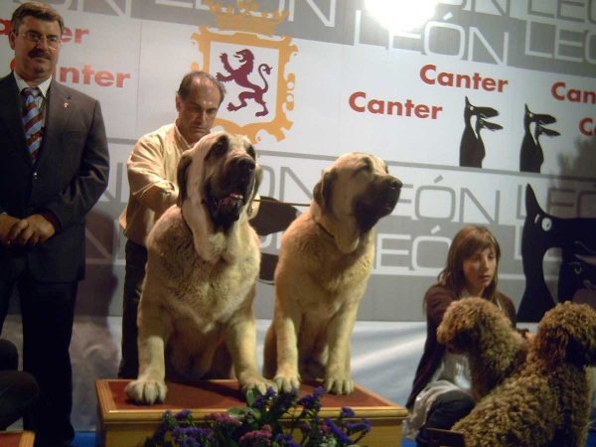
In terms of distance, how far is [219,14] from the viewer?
3.36 meters

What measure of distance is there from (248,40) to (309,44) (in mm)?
329

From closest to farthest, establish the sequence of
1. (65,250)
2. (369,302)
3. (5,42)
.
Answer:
(65,250)
(5,42)
(369,302)

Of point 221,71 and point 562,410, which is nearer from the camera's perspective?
point 562,410

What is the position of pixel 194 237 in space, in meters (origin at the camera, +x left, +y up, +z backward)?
(0.33, -0.05, -2.07)

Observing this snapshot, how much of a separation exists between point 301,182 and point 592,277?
6.16 ft

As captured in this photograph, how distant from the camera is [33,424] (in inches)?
106

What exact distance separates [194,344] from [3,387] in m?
0.65

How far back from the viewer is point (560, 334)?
2.02 metres

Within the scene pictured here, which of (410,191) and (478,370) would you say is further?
(410,191)

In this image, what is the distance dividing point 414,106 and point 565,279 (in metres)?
1.38

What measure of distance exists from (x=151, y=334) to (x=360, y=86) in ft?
6.64

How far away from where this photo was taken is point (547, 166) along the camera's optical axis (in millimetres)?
3881

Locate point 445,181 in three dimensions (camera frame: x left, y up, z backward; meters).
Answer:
(-0.85, 0.24, -3.74)

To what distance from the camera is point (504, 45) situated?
3.80 meters

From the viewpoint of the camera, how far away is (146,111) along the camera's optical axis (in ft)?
10.8

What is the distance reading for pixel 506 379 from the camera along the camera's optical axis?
2.12 metres

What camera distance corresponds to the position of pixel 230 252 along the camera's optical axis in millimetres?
2090

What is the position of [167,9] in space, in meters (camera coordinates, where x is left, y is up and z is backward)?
(0.66, 1.08, -3.28)

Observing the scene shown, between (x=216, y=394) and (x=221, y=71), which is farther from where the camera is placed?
(x=221, y=71)

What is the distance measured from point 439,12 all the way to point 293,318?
226cm

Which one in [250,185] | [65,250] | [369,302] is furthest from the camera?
[369,302]

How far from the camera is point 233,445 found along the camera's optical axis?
1.83 meters
